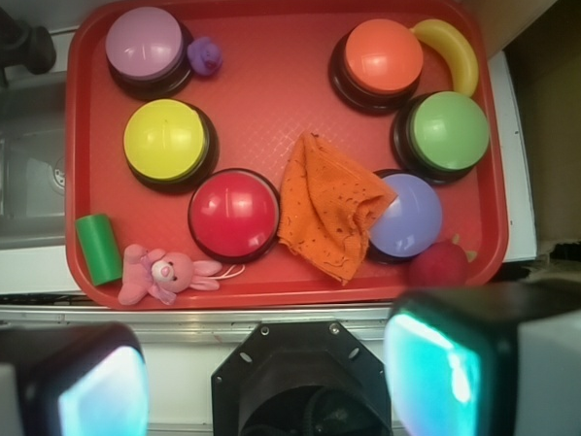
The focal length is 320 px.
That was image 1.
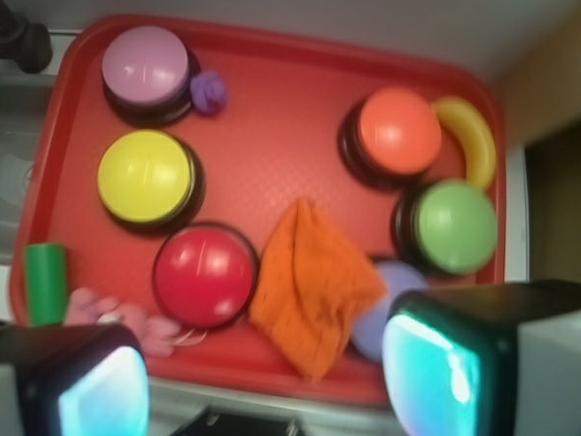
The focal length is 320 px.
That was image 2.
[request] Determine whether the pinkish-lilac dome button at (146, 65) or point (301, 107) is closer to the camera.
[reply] The pinkish-lilac dome button at (146, 65).
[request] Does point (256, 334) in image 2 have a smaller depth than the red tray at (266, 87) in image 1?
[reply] Yes.
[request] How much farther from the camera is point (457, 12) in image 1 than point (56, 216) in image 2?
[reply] 61 mm.
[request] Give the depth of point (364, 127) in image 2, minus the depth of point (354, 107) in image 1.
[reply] -50 mm.
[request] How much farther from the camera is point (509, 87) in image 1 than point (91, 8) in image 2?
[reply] 72 mm.
